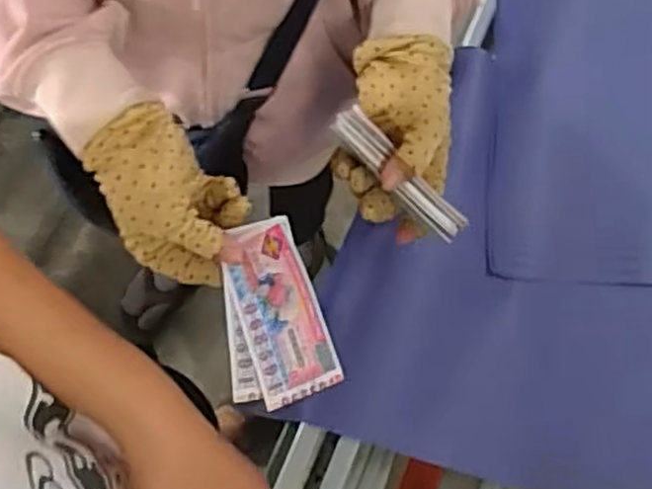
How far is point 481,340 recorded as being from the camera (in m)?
0.660

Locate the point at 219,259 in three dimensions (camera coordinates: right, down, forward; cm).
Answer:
(-7.6, 1.0, 52.5)

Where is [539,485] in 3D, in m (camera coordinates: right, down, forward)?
(0.182, 0.203, 0.615)

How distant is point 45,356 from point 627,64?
2.186 ft

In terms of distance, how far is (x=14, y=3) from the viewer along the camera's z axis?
0.492 m

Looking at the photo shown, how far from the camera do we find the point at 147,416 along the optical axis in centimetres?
42.7

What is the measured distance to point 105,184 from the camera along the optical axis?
50.3 cm

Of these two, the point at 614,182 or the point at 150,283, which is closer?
the point at 614,182

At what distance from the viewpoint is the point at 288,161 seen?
0.792 metres

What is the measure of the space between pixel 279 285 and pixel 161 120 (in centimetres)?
14.4

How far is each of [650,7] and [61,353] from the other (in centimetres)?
73.9

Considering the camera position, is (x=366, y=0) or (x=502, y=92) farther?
(x=502, y=92)

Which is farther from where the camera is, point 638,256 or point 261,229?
point 638,256

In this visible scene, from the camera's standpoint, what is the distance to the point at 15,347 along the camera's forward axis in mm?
411

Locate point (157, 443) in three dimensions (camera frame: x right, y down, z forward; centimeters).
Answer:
(-9.6, 11.3, 42.6)

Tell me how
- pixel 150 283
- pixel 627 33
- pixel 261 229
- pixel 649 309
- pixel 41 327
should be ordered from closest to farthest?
pixel 41 327 < pixel 261 229 < pixel 649 309 < pixel 627 33 < pixel 150 283

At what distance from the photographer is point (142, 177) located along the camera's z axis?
0.494 metres

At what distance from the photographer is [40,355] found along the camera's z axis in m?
0.415

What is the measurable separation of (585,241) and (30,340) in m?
0.510

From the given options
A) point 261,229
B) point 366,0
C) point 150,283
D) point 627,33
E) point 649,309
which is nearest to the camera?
point 261,229

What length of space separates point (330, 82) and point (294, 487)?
1.245 feet

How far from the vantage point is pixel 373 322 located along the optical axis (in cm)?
65.9

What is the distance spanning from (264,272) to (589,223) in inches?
14.20
